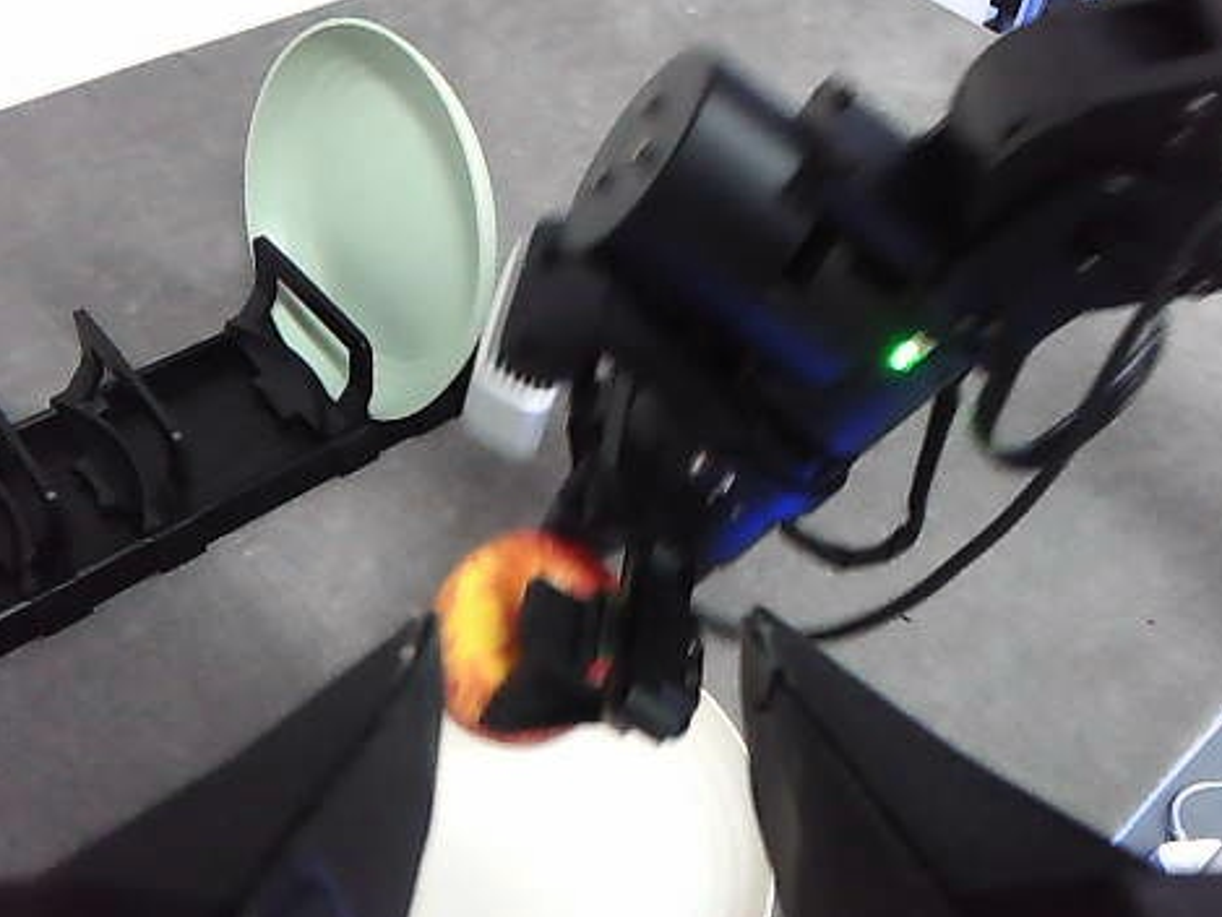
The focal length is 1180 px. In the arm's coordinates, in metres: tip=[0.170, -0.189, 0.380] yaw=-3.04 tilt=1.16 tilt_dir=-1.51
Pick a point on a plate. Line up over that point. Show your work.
Plate: at (600, 907)
Going straight down, the gripper lands: below the picture
Gap right in the picture: about 0.034 m
Gap up in the picture: about 0.129 m
Picture right, in the arm's axes = (cos(yaw), sin(yaw)) = (cos(-3.04), sin(-3.04)) = (-0.995, -0.101)
Picture up, in the arm's axes = (-sin(yaw), cos(yaw)) = (0.101, -0.995)
Move = gap right * picture right + gap up * picture up = 0.034 * (-0.995, -0.101) + 0.129 * (0.101, -0.995) = (-0.021, -0.132) m
Target = tip + move = (0.170, -0.189) + (-0.021, -0.132) = (0.149, -0.321) m
Distance to move = sqrt((-0.021)^2 + (-0.132)^2) = 0.134 m
Already lined up (within 0.02 m)? 0.134 >= 0.02, so no
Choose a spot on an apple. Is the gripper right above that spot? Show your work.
Apple: at (506, 621)
Going straight down, the gripper lands: below the picture
Gap right in the picture: about -0.009 m
Gap up in the picture: about 0.134 m
Picture right, in the arm's axes = (cos(yaw), sin(yaw)) = (cos(-3.04), sin(-3.04)) = (-0.995, -0.101)
Picture up, in the arm's axes = (-sin(yaw), cos(yaw)) = (0.101, -0.995)
Move = gap right * picture right + gap up * picture up = -0.009 * (-0.995, -0.101) + 0.134 * (0.101, -0.995) = (0.022, -0.132) m
Target = tip + move = (0.170, -0.189) + (0.022, -0.132) = (0.192, -0.321) m
Distance to move = sqrt(0.022^2 + (-0.132)^2) = 0.134 m
Lined up (within 0.02 m)? 0.134 >= 0.02, so no
